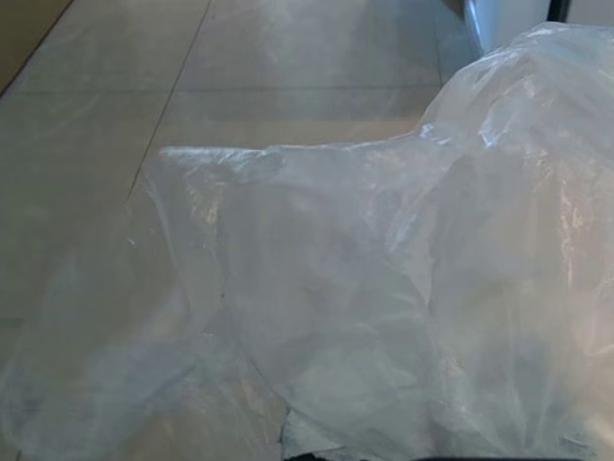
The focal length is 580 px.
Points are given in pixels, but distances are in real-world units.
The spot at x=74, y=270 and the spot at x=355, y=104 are 0.643 m apart.
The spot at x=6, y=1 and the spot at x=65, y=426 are 1.054 m apart.
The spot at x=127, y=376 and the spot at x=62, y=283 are 0.229 m apart.
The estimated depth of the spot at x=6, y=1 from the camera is 1.402 m.
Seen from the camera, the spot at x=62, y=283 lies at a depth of 0.999 m.
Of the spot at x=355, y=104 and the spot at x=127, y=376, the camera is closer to the spot at x=127, y=376.
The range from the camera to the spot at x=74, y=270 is 1.015 m.
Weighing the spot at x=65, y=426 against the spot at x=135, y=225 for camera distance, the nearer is the spot at x=65, y=426.
